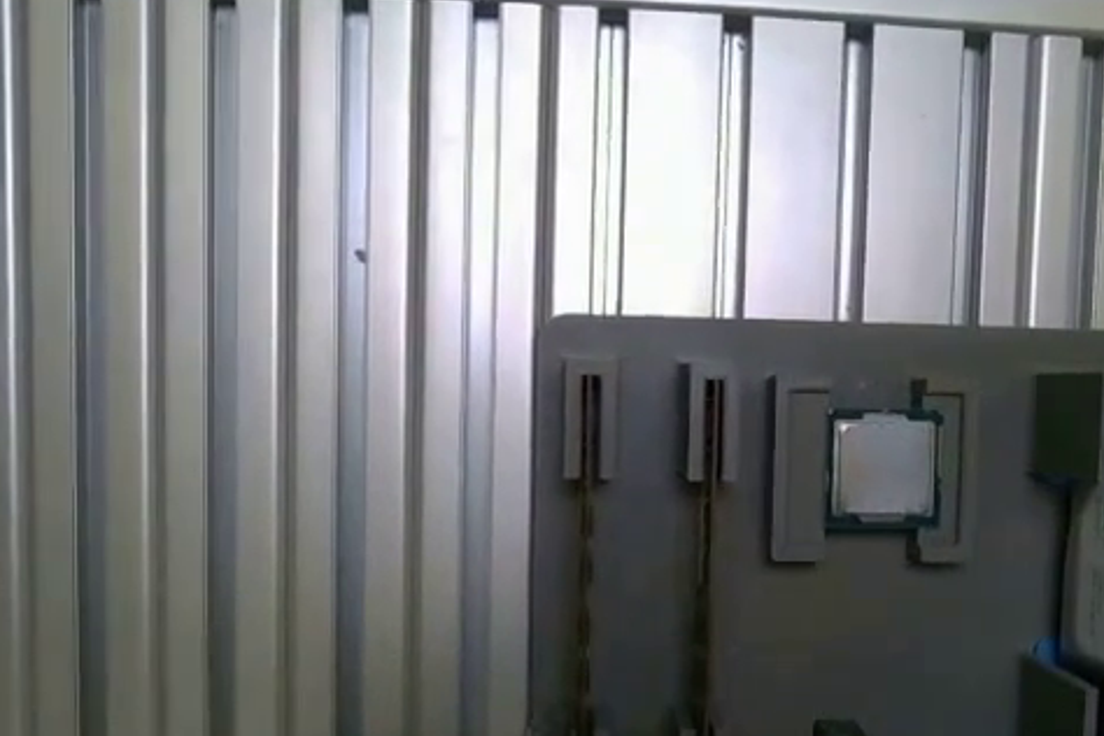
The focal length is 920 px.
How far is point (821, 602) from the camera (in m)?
0.294
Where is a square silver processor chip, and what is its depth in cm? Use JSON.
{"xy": [883, 471], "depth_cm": 28.2}
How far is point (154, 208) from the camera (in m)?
0.281
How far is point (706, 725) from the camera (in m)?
0.282
